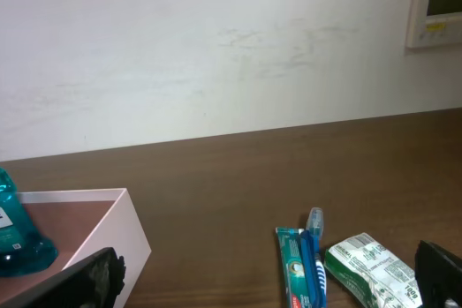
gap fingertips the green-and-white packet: 7.7 in.
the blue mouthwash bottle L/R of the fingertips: Left.
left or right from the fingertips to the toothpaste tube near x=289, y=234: Right.
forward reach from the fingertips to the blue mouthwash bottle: 6.5 in.
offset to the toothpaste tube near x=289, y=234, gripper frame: 1.4 in right, 5.7 in down, 7.5 in forward.
